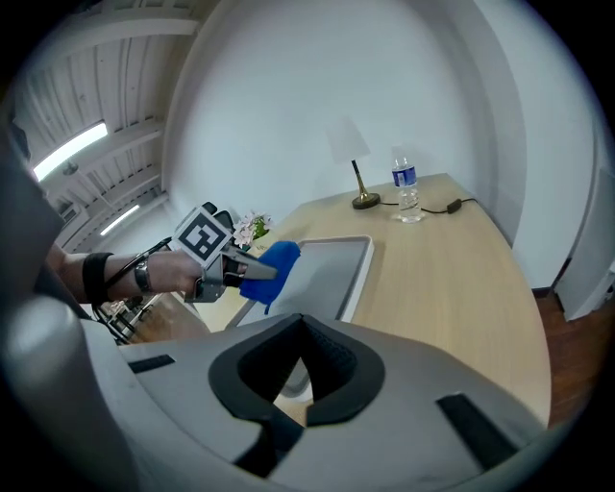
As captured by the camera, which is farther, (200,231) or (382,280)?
(382,280)

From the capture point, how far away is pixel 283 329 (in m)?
0.081

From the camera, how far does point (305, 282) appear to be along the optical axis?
0.358m

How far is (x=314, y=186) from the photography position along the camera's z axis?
101.4cm

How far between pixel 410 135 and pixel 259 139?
3.424ft

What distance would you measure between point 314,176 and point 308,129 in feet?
1.039

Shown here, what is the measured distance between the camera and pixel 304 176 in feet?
3.300

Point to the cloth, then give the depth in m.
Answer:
(280, 262), 0.289 m

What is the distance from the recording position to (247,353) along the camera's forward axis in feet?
0.181

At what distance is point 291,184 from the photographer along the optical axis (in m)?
1.101

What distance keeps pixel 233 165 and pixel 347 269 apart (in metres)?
1.525

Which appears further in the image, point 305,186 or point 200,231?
point 305,186

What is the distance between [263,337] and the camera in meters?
0.069

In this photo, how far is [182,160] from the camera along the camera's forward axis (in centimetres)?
181.9

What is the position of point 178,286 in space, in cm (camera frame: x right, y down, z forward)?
(-21.0, 7.1, 19.0)

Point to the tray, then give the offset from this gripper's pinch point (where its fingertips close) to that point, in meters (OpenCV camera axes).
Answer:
(331, 268), offset (0.073, 0.010, 0.254)

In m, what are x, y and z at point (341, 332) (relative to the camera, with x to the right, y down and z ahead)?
(0.021, 0.052, 0.075)

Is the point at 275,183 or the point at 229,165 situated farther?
the point at 229,165

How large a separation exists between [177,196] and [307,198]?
11.298ft
